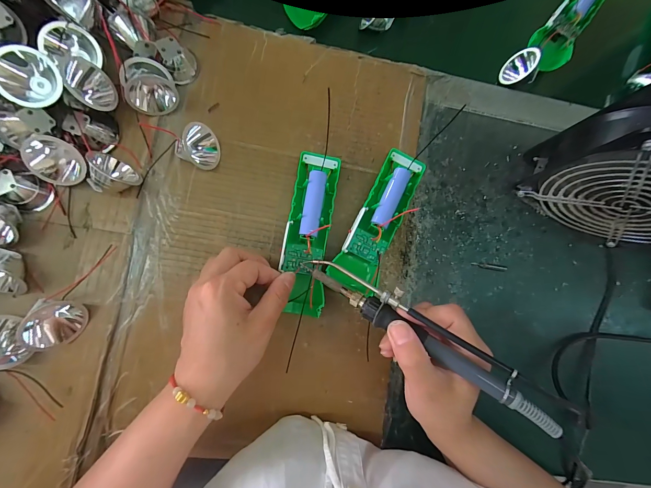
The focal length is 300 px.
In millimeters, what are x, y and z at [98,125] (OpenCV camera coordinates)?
(-203, -106, 264)

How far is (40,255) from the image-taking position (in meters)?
0.261

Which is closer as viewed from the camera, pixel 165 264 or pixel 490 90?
pixel 165 264

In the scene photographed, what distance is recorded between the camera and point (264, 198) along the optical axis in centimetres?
30.2

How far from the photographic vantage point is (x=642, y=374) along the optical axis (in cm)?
37.0

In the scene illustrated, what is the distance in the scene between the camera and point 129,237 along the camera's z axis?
27.5cm

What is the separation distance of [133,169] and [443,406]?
333 millimetres

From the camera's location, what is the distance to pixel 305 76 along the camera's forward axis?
0.313m

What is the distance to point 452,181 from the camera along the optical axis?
33.1cm

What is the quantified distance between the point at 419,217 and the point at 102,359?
0.331m

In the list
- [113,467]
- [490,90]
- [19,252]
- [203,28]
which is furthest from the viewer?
[490,90]

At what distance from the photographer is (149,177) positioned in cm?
28.5

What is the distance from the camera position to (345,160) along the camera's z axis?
1.032 feet

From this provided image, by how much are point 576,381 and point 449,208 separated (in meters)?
0.231

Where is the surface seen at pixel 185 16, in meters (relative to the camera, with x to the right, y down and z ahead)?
(-0.141, -0.229, 0.299)

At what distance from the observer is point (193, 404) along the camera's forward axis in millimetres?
195

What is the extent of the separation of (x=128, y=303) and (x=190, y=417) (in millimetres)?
133

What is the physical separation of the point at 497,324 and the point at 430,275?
0.094 meters

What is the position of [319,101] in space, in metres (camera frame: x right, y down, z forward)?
(-0.006, -0.151, 0.313)

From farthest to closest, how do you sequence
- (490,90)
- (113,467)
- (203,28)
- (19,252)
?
(490,90) → (203,28) → (19,252) → (113,467)

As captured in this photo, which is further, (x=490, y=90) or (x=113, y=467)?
(x=490, y=90)

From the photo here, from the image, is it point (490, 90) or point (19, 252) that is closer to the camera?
point (19, 252)

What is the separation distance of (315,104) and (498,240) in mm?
250
